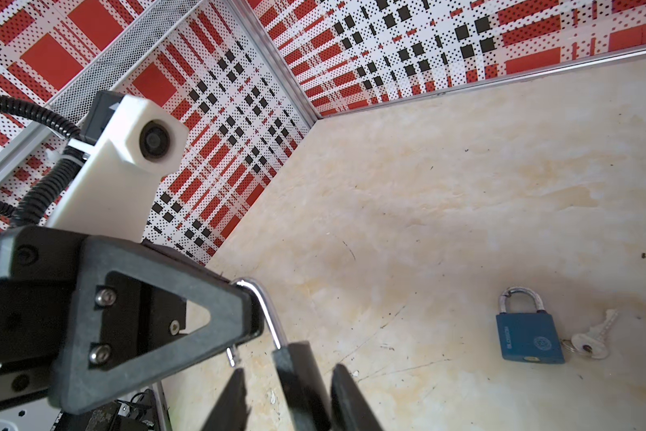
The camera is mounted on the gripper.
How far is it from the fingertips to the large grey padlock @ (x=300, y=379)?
roughly 1.2 centimeters
